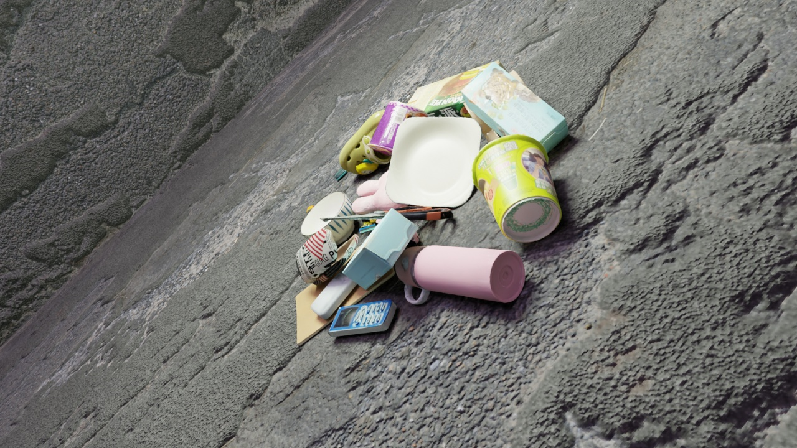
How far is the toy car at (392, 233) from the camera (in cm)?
97.3
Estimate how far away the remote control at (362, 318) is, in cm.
87.6
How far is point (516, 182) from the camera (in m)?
0.722
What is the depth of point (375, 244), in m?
0.845
